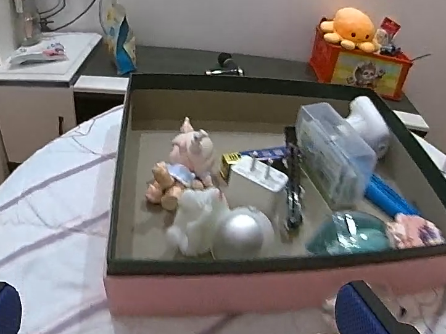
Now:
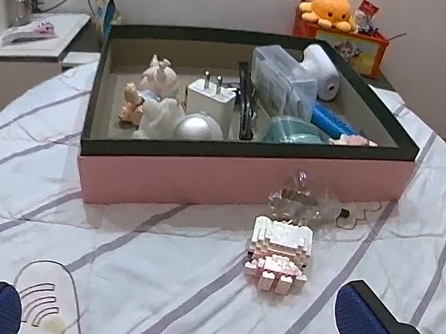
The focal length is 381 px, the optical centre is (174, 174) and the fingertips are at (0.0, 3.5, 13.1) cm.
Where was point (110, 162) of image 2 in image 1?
[144, 283]
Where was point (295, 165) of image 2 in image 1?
[355, 273]
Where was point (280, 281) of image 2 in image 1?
out of view
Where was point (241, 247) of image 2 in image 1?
out of view
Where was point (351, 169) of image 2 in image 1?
[413, 269]
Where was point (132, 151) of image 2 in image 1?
[170, 271]
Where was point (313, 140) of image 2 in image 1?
[376, 240]
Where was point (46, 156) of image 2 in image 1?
[63, 250]
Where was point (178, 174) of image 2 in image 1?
[223, 291]
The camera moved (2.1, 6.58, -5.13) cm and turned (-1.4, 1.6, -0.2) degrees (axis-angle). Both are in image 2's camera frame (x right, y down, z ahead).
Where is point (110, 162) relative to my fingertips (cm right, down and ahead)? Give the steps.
In image 1: (144, 283)
Lens distortion: small
Without the rotation = (144, 283) rotated by (1.4, -1.6, 0.2) degrees = (133, 273)
Disparity in y = 273 - 162 = 111 px
Pixels from centre = 273 - 174 = 99 px
Depth = (focal length * move down - pixels from centre * move ahead) / disparity = (381 * 6.58 - 99 * (-5.13)) / 111 = (2506.98 - (-507.87)) / 111 = 3014.85 / 111 = 27.2 cm
Right of the camera = (x - centre x) * depth / focal length = (110 - 174) * 27.2 / 381 = -4.6 cm
Down from the camera = (y - centre y) * depth / focal length = (162 - 174) * 27.2 / 381 = -0.9 cm
Offset = (right, down, depth) - fingertips = (-4.6, -0.9, 27.2) - (0.0, 3.5, 13.1) = (-4.6, -4.4, 14.1) cm
If I closed now, would that point be between the fingertips? no
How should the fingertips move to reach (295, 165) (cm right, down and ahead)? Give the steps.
In image 1: (355, 273)
Lens distortion: too large to triangulate
Estimated depth: about 27.5 cm
Right of the camera: about 9.0 cm
Down from the camera: about -0.7 cm
Offset = (right, down, depth) - fingertips = (9.0, -0.7, 27.5) - (0.0, 3.5, 13.1) = (9.0, -4.2, 14.4) cm
If I closed now, would that point be between the fingertips? no
